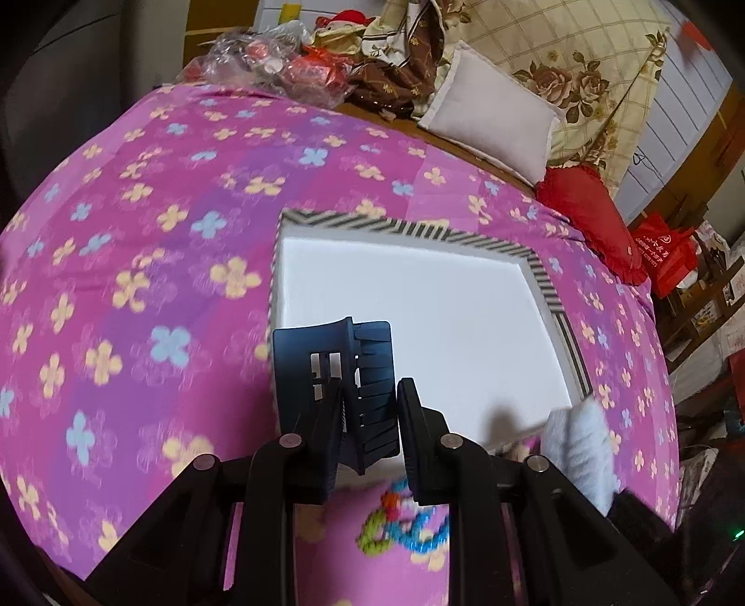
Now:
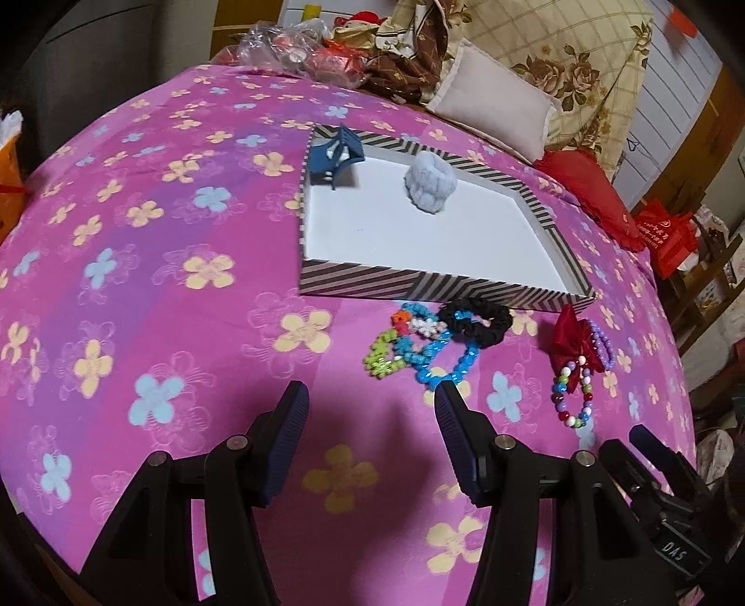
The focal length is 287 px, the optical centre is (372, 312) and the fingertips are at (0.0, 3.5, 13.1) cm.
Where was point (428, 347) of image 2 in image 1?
[415, 526]
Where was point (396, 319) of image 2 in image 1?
[385, 501]
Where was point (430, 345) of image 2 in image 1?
[417, 522]
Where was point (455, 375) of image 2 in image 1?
[440, 539]
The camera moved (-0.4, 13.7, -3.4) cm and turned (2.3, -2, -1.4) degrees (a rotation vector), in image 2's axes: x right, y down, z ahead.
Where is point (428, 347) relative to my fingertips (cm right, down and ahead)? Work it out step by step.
Same point in image 1: (415, 526)
Lens distortion: too large to triangulate
Depth by eye ≈ 19.0 cm
Right of the camera = (x - centre x) · depth / focal length = (428 - 372) · 19.0 / 287 = 3.7 cm
Down from the camera = (y - centre y) · depth / focal length = (347 - 312) · 19.0 / 287 = 2.3 cm
Offset = (right, down, depth) - fingertips = (3.7, 2.3, 19.0) - (0.0, 3.5, 13.1) = (3.7, -1.2, 5.9) cm
Would closing now pinch that exact spot? no
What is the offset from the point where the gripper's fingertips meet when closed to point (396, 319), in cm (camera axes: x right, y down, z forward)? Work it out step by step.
Same point in image 1: (385, 501)
Lens distortion: too large to triangulate
Depth by eye ≈ 19.9 cm
Right of the camera = (x - centre x) · depth / focal length = (396 - 372) · 19.9 / 287 = 1.7 cm
Down from the camera = (y - centre y) · depth / focal length = (319 - 312) · 19.9 / 287 = 0.5 cm
Offset = (right, down, depth) - fingertips = (1.7, 0.5, 19.9) - (0.0, 3.5, 13.1) = (1.7, -3.0, 6.8) cm
Would closing now pinch that exact spot? no
